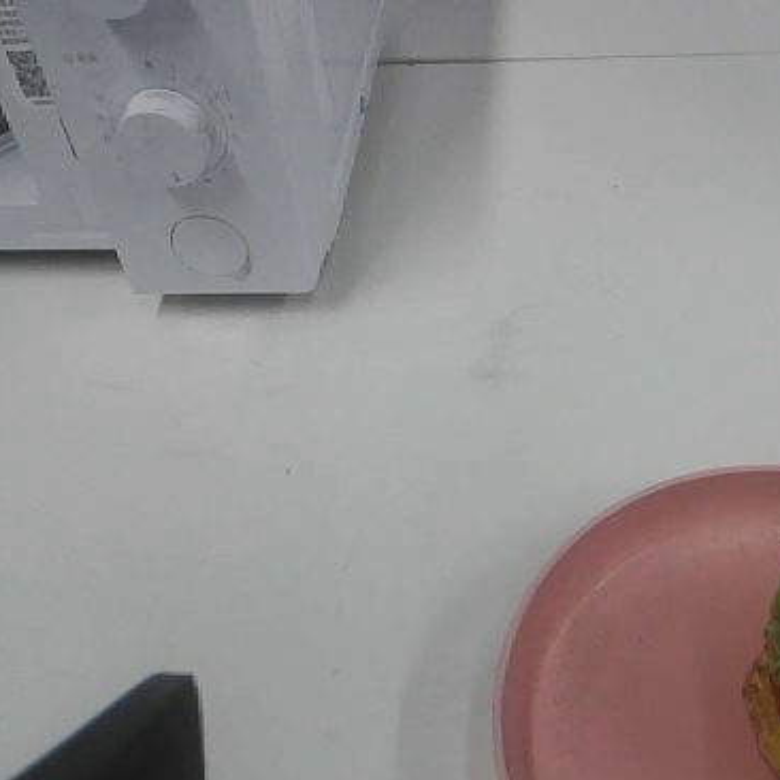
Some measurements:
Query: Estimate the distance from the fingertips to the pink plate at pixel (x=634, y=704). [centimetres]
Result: 27 cm
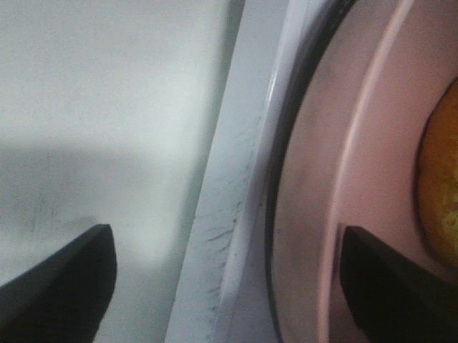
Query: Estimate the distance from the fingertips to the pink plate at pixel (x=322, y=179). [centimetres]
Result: 5 cm
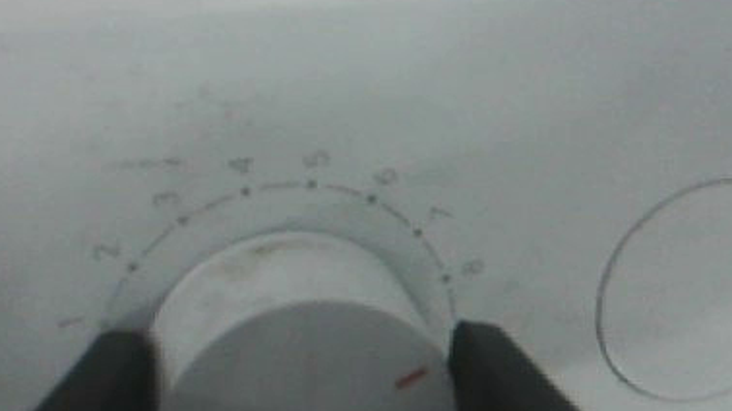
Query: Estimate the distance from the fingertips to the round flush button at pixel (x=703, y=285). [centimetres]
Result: 6 cm
